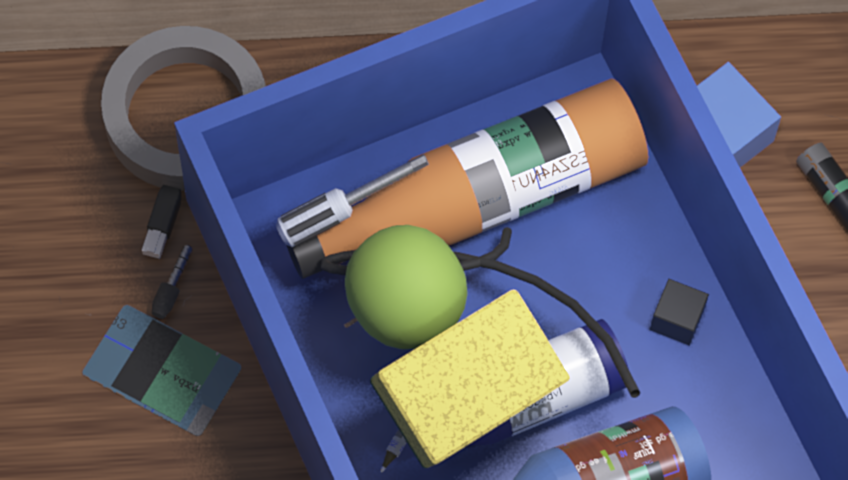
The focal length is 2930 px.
* **the screwdriver at (336,206) z distance from camera (m):** 1.80
* **the block at (679,312) camera depth (m):** 1.82
* **distance from camera to the plug at (170,288) (m):** 1.84
* **pixel (166,335) depth estimate (m):** 1.84
* **pixel (130,470) depth value (m):** 1.81
* **depth reading for pixel (533,152) (m):** 1.83
* **distance from camera to pixel (9,186) (m):** 1.88
* **pixel (411,276) distance to camera (m):** 1.73
